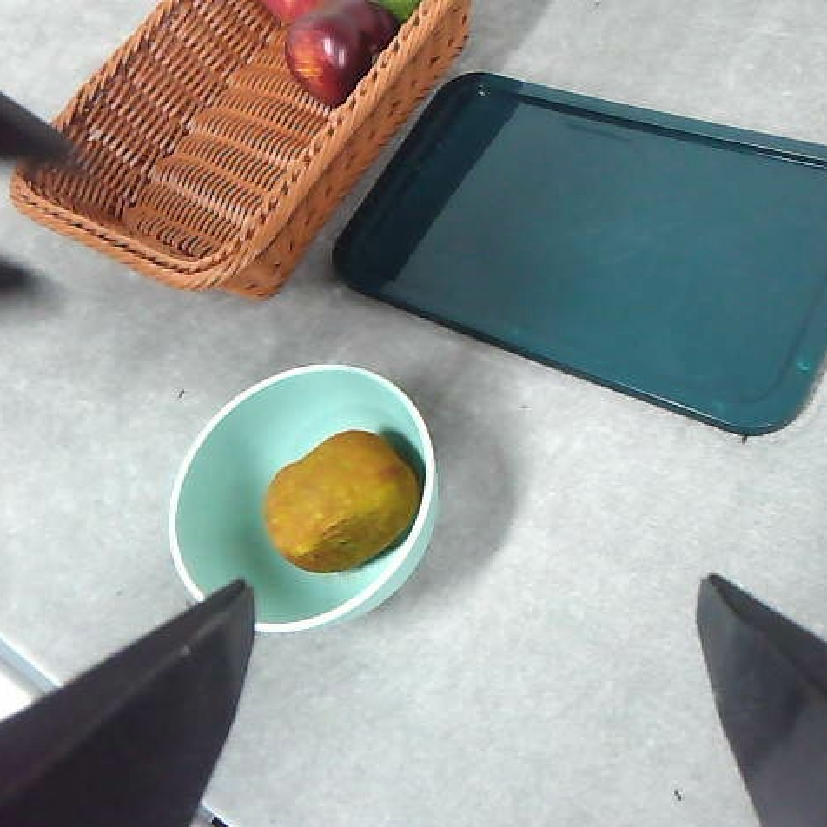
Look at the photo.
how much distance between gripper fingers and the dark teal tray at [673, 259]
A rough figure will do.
31 centimetres from the fingertips.
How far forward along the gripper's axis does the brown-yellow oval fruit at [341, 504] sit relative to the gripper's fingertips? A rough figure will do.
Estimated 20 centimetres.
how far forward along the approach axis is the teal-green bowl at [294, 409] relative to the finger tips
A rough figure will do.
The teal-green bowl at [294, 409]: 25 centimetres.
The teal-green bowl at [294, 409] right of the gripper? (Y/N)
N
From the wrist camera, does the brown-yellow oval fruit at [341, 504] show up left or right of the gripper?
Confirmed: left.
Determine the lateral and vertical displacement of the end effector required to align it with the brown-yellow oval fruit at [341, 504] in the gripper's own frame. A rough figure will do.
Shift 6 centimetres left and 9 centimetres down.
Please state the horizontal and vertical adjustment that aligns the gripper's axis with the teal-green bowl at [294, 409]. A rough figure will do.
Move 9 centimetres left and 6 centimetres down.
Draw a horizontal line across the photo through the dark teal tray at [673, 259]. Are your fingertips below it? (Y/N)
Y.
